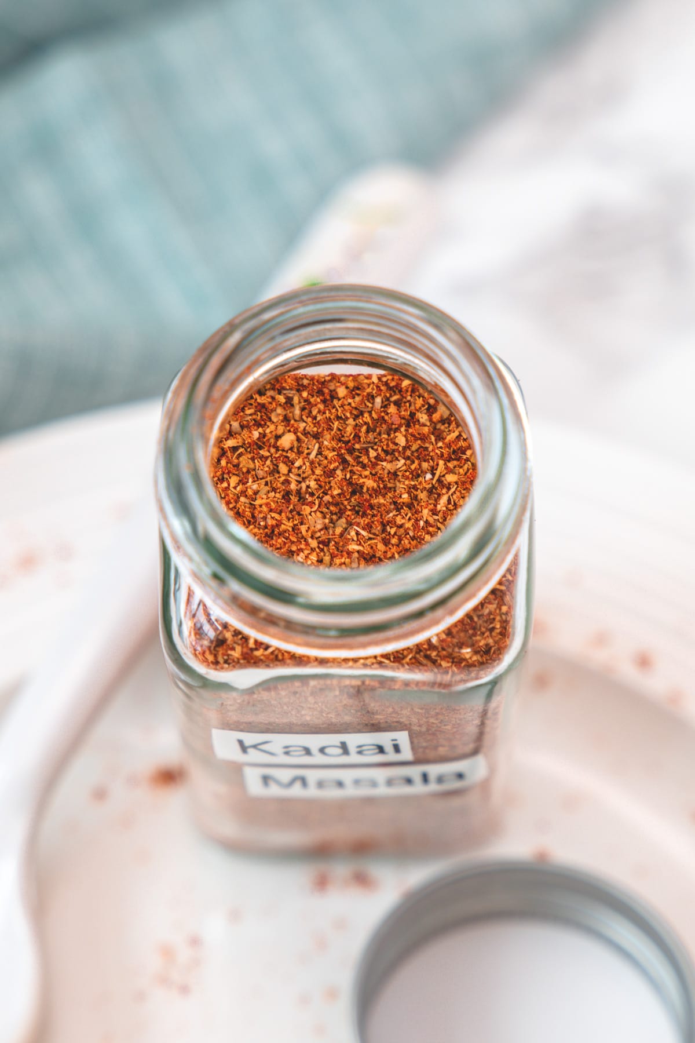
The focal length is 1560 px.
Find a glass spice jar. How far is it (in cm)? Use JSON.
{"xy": [344, 639], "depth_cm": 18.9}
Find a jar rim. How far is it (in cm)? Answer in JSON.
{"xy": [369, 587], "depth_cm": 18.4}
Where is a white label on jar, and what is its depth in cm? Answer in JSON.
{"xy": [366, 780], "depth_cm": 22.5}
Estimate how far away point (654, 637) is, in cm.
26.7
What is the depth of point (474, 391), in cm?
19.6
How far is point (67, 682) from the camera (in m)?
0.250
